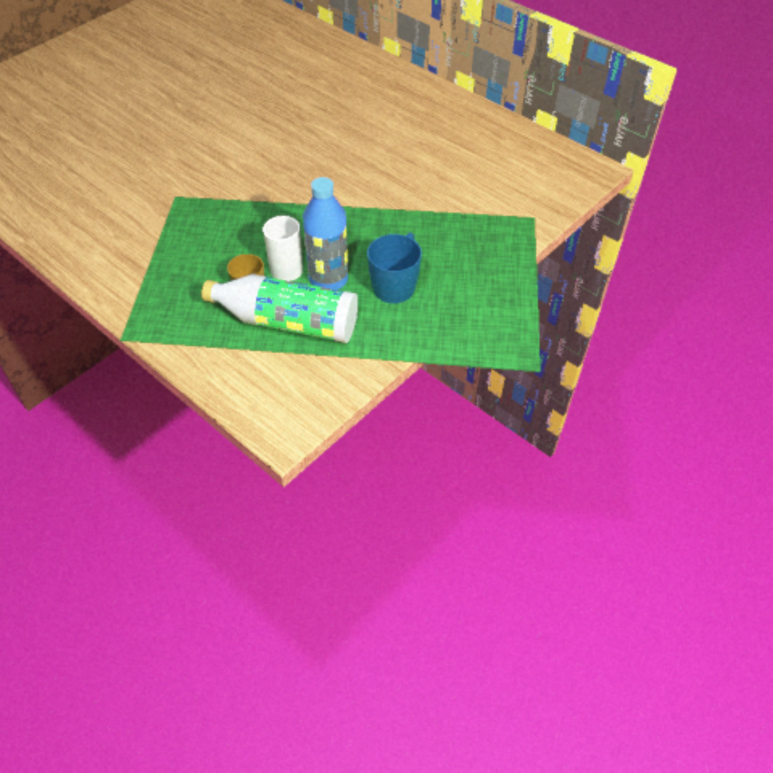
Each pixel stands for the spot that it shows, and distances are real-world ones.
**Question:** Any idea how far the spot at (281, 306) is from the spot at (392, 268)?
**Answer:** 205 mm

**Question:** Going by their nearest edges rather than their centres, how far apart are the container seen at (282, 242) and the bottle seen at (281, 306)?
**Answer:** 42 mm

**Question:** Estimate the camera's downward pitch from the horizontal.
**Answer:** 52°

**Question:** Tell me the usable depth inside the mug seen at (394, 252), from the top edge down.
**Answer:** 70 mm

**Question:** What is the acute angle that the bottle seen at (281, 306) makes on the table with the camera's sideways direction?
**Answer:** 14°

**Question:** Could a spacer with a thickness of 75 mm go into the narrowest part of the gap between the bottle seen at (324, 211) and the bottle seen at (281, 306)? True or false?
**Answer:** False

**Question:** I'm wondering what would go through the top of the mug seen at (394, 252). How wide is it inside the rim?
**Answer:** 74 mm

